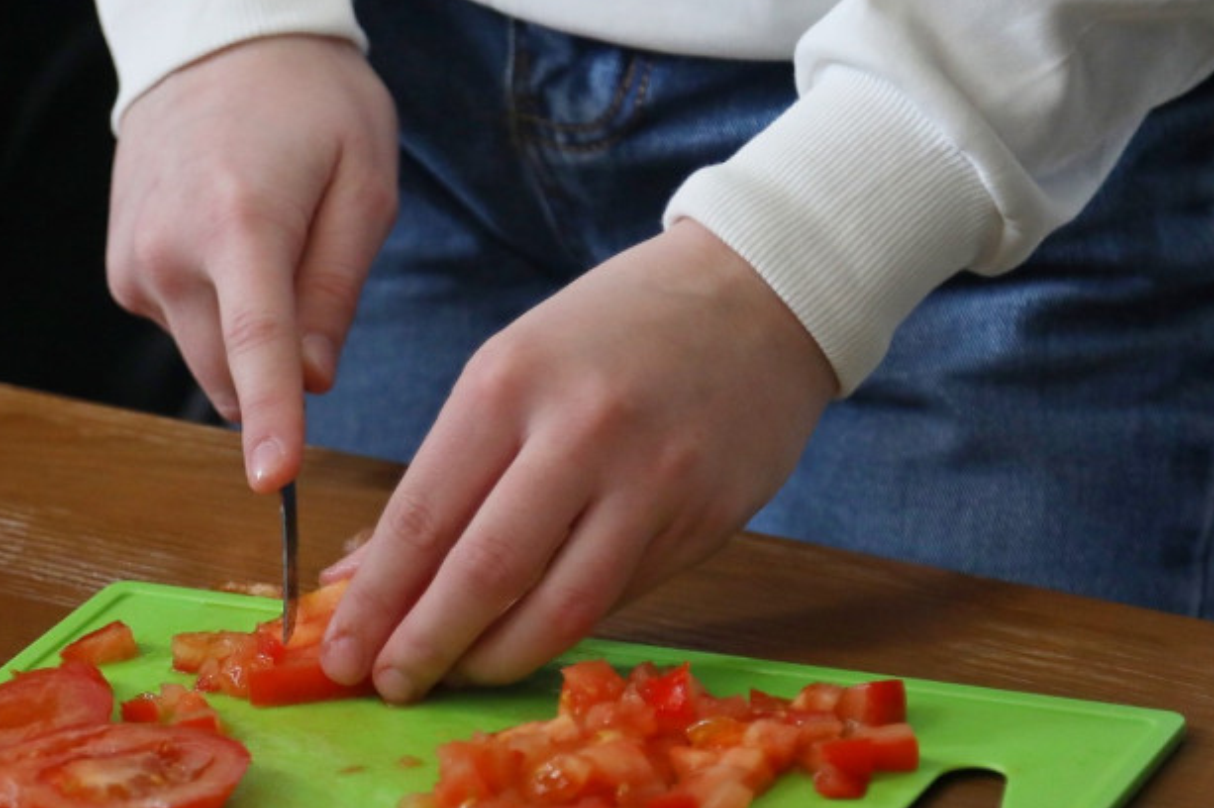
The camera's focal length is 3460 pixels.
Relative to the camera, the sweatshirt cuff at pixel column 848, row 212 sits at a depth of 922 mm.
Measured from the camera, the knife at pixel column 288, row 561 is 932 mm away.
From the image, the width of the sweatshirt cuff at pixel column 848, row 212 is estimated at 76 mm.
